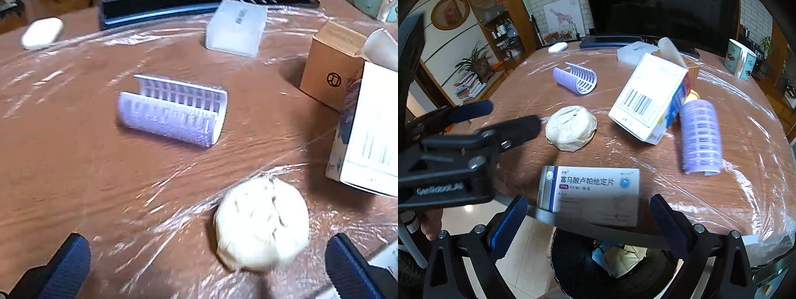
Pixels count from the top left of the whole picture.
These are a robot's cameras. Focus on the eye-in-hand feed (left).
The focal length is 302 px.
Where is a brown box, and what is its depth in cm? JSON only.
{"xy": [331, 65], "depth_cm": 22.3}
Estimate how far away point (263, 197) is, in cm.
16.4
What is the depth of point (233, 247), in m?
0.153
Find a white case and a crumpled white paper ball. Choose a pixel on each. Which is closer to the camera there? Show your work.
White case: pixel (43, 32), depth ≈ 29.9 cm
Crumpled white paper ball: pixel (262, 224), depth ≈ 15.7 cm
Compare the depths: 15.7 < 29.9
Closer: crumpled white paper ball
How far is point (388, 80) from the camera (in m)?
0.156
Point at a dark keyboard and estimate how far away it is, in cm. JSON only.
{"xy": [159, 4], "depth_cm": 32.8}
